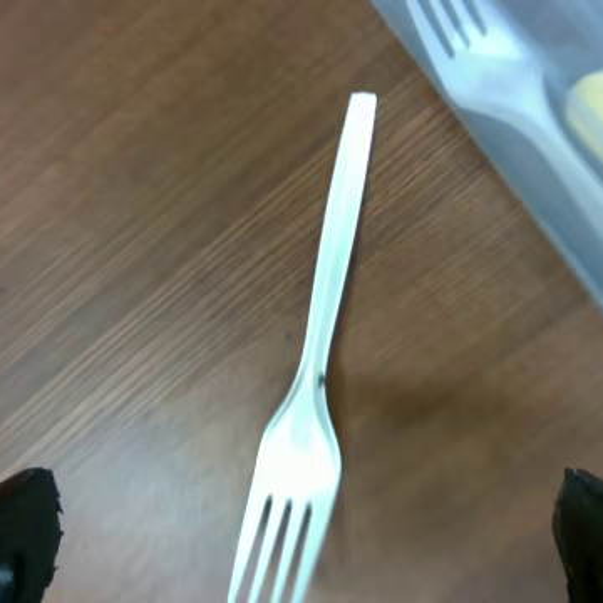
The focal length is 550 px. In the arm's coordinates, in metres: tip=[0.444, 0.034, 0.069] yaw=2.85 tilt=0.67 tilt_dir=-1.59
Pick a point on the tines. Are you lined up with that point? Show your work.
Tines: pixel (300, 543)
Spot straight below the gripper: (356, 454)
Gap right in the picture ≈ -0.017 m
Gap up in the picture ≈ -0.027 m
Picture right, in the arm's axes = (cos(yaw), sin(yaw)) = (cos(2.85), sin(2.85)) = (-0.958, 0.287)
Picture up, in the arm's axes = (-sin(yaw), cos(yaw)) = (-0.287, -0.958)
Move = gap right · picture right + gap up · picture up = -0.017 · (-0.958, 0.287) + (-0.027) · (-0.287, -0.958) = (0.024, 0.021) m
New position = tip + move = (0.444, 0.034) + (0.024, 0.021) = (0.468, 0.055) m
Length of the move = √(0.024² + 0.021²) = 0.032 m
Lined up (within 0.02 m)? 0.032 ≥ 0.02, so no
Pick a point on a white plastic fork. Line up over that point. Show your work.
White plastic fork: pixel (314, 386)
Spot straight below the gripper: (356, 454)
Gap right in the picture ≈ -0.013 m
Gap up in the picture ≈ 0.021 m
Picture right, in the arm's axes = (cos(yaw), sin(yaw)) = (cos(2.85), sin(2.85)) = (-0.958, 0.287)
Picture up, in the arm's axes = (-sin(yaw), cos(yaw)) = (-0.287, -0.958)
Move = gap right · picture right + gap up · picture up = -0.013 · (-0.958, 0.287) + 0.021 · (-0.287, -0.958) = (0.006, -0.024) m
New position = tip + move = (0.444, 0.034) + (0.006, -0.024) = (0.450, 0.010) m
Length of the move = √(0.006² + (-0.024)²) = 0.025 m
Lined up before moving (within 0.02 m)? 0.025 ≥ 0.02, so no
